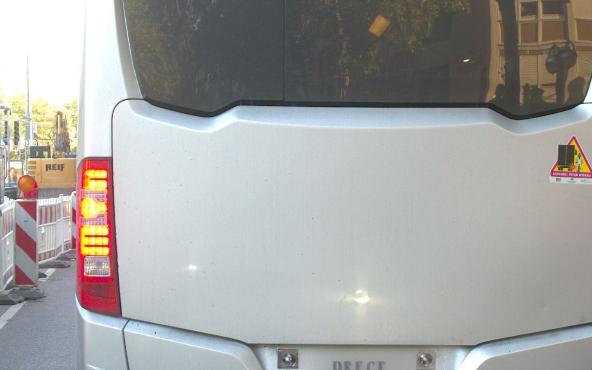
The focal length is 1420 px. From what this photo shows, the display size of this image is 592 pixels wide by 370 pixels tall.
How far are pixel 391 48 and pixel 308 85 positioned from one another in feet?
1.27

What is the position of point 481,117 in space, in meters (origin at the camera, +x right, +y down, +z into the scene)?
(0.80, -0.29, 6.13)

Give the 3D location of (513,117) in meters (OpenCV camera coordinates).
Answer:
(0.93, -0.29, 6.09)

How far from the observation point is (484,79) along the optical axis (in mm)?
6042

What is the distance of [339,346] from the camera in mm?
6075

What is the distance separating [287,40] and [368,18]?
36 centimetres

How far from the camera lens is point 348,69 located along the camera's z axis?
5.99m

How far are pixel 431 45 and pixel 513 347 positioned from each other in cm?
133

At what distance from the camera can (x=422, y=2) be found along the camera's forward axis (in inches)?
239

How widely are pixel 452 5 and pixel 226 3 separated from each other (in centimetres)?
97

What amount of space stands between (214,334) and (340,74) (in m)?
1.22

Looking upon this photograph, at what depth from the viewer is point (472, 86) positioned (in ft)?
19.9

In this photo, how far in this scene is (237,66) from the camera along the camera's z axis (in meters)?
6.04

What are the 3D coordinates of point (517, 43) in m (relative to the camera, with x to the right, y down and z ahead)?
(0.95, -0.60, 6.07)

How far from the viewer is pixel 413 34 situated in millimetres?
6073

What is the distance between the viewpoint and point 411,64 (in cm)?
604

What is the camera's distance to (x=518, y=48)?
19.9ft

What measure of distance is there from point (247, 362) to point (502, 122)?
1.50m
